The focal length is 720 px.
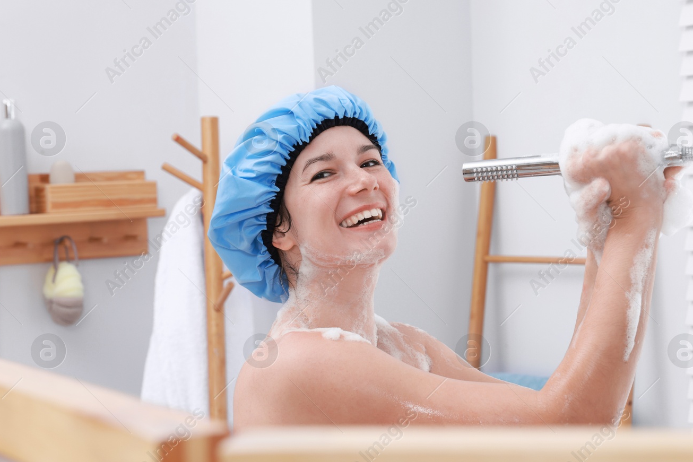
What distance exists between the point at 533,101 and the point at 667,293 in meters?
0.61

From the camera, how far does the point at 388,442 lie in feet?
0.98

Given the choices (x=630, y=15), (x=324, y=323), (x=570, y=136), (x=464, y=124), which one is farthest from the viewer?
(x=464, y=124)

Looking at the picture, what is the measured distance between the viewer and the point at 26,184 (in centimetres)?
189

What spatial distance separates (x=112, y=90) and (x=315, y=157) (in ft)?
3.78

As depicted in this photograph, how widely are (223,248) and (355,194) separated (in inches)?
10.0

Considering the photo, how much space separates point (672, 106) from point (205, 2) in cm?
130

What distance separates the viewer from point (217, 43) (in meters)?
2.06

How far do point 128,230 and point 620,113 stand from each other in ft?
4.45

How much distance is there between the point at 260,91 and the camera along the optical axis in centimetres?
186

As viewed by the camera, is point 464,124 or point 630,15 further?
point 464,124

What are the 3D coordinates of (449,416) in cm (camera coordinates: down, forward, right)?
(23, 88, 13)

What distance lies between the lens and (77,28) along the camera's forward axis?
1.99 m

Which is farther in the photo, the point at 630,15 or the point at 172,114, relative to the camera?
the point at 172,114

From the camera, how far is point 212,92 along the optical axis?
6.85 ft

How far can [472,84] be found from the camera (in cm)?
209

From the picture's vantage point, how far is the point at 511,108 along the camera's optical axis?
78.6 inches

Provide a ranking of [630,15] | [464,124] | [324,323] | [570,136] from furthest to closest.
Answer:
[464,124] > [630,15] > [324,323] > [570,136]

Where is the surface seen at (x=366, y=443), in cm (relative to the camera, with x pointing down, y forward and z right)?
(9, 30, 1)

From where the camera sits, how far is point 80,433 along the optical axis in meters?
0.36

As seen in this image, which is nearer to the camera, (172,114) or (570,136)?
(570,136)

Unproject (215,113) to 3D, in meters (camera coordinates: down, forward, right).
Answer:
(-0.33, 2.08, -0.37)
